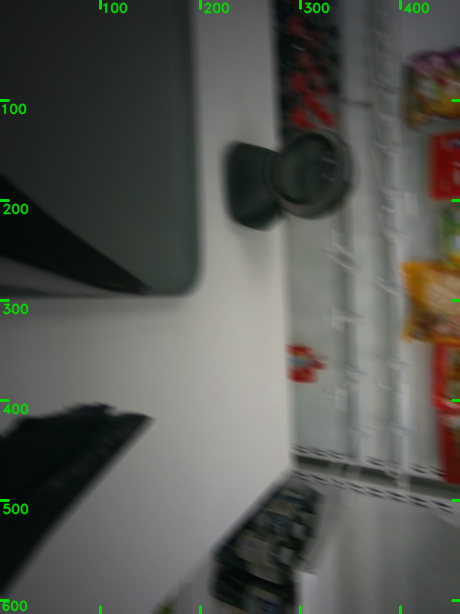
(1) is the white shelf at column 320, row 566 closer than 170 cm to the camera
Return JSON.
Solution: {"result": true}
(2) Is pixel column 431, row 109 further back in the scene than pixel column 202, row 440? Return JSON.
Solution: {"result": true}
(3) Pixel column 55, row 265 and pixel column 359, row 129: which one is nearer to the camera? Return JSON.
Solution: {"result": "pixel column 55, row 265"}
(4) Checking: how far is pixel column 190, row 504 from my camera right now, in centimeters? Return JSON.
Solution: {"result_cm": 38.4}
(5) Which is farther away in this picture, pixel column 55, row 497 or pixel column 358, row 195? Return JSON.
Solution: {"result": "pixel column 358, row 195"}
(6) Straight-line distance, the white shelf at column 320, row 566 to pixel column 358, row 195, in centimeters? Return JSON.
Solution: {"result_cm": 84.7}
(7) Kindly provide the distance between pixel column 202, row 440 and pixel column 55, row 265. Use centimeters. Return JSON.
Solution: {"result_cm": 36.5}
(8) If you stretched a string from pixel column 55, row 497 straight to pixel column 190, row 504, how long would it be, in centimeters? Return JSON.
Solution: {"result_cm": 35.2}
